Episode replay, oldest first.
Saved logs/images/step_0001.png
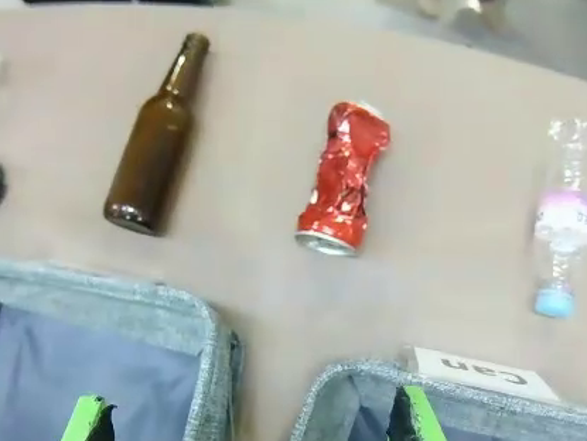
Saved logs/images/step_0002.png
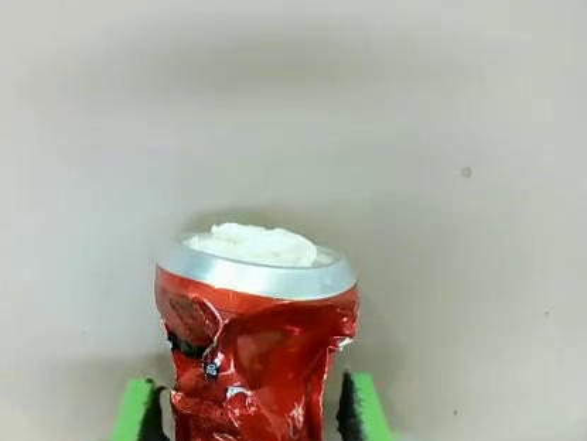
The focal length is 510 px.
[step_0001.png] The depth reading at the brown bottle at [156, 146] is 17 inches.
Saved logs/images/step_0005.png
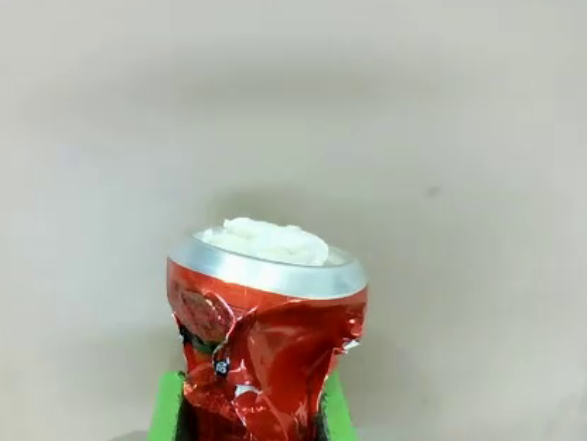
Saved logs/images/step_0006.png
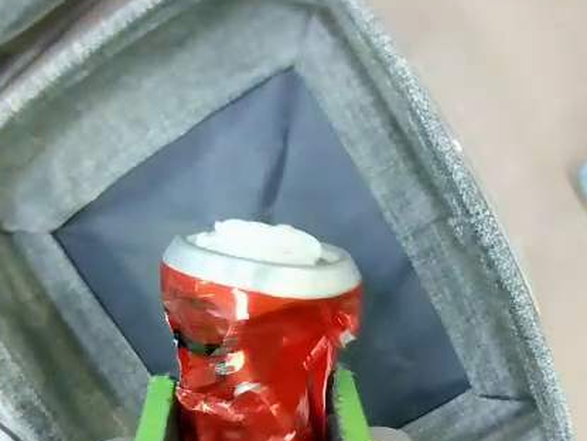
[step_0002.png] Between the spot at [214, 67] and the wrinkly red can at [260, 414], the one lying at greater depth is the spot at [214, 67].
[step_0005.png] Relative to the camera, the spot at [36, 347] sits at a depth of 7 inches.
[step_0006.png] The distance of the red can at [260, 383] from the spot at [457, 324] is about 7 inches.
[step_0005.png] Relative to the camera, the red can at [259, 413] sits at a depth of 5 inches.
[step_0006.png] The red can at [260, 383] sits 5 inches from the camera.
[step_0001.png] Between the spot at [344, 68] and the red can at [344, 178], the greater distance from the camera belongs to the spot at [344, 68].
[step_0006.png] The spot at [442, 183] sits 8 inches from the camera.
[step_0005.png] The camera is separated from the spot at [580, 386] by 8 inches.
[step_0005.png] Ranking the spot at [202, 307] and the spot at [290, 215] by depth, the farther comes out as the spot at [290, 215].
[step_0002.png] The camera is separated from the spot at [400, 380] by 7 inches.
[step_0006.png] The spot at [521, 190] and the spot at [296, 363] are 8 inches apart.
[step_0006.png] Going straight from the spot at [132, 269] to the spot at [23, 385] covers 3 inches.
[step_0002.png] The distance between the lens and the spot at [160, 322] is 6 inches.
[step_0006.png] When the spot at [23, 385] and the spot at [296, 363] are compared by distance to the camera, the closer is the spot at [296, 363].
